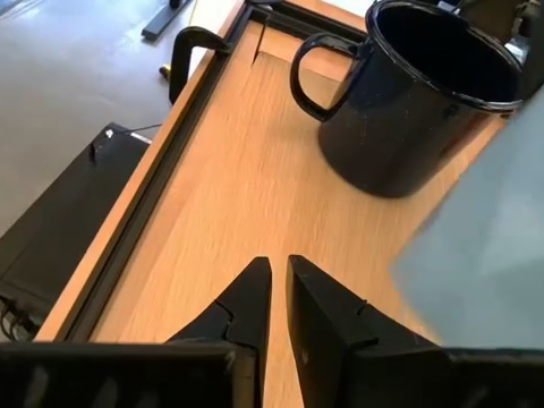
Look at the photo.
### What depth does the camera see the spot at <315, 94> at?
31.0cm

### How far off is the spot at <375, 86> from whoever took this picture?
20.9cm

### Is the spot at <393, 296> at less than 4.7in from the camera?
no

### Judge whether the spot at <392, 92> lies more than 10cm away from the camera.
yes

